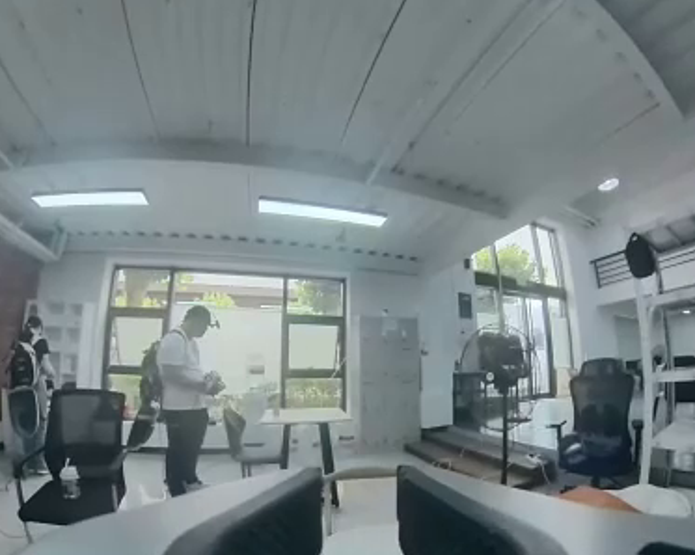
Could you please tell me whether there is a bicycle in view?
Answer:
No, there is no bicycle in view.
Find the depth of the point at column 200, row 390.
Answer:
7.9 feet.
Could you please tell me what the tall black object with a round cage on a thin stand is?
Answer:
It is a standing fan.
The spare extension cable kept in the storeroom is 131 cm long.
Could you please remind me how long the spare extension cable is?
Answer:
131 cm
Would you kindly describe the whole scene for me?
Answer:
This is a bright indoor space with a high pale ceiling, long ceiling lights and large windows showing greenery outside. Two people are standing towards the left, and there are office chairs, a table and some equipment around the room. Two dark gripper fingers reach in from the bottom edge.
